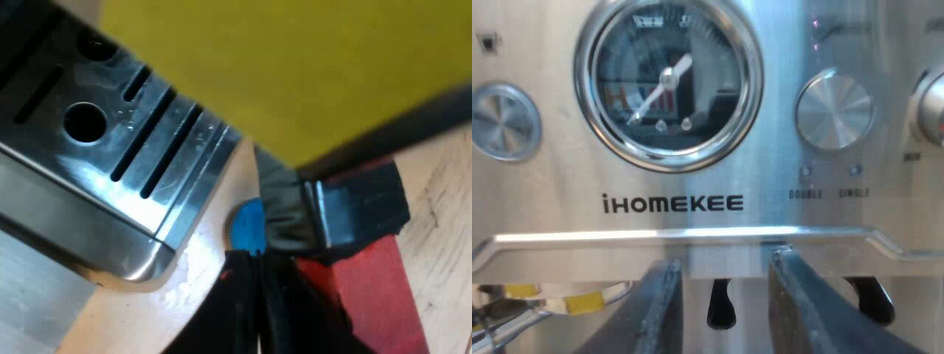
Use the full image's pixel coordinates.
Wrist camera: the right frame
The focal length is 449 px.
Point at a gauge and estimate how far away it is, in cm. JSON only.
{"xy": [667, 81], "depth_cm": 11.9}
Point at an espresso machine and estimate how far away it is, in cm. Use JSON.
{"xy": [546, 213], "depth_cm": 12.8}
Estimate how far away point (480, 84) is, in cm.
11.7
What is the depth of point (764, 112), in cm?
11.9
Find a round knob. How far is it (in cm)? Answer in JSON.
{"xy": [834, 110], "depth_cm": 11.7}
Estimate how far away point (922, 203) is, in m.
0.124
